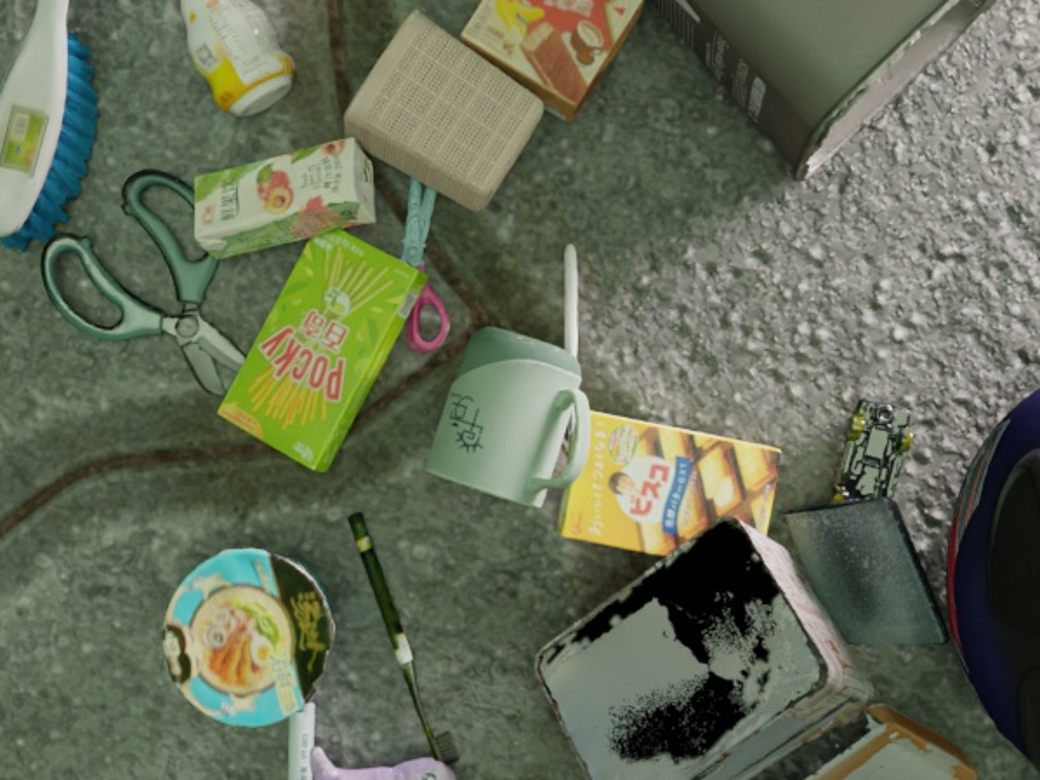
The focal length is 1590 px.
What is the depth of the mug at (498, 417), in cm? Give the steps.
Edges: (543, 342), (493, 496)
True size across the line of sight: about 10.9 cm
Size in the image = sqrt((543 - 493)^2 + (496 - 342)^2) = 162 px
Depth = focal length * true size / size in the image = 1590 * 10.9 / 162 = 107.0 cm
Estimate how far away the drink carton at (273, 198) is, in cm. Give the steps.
Edges: (194, 221), (373, 177)
True size across the line of sight: about 12.8 cm
Size in the image = sqrt((373 - 194)^2 + (221 - 177)^2) = 184 px
Depth = focal length * true size / size in the image = 1590 * 12.8 / 184 = 110.6 cm
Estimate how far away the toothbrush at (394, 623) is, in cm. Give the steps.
Edges: (350, 513), (450, 765)
True size across the line of sight: about 18.9 cm
Size in the image = sqrt((450 - 350)^2 + (765 - 513)^2) = 271 px
Depth = focal length * true size / size in the image = 1590 * 18.9 / 271 = 110.9 cm
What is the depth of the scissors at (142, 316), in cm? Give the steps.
Edges: (138, 171), (221, 394)
True size across the line of sight: about 17.0 cm
Size in the image = sqrt((221 - 138)^2 + (394 - 171)^2) = 238 px
Depth = focal length * true size / size in the image = 1590 * 17.0 / 238 = 113.6 cm
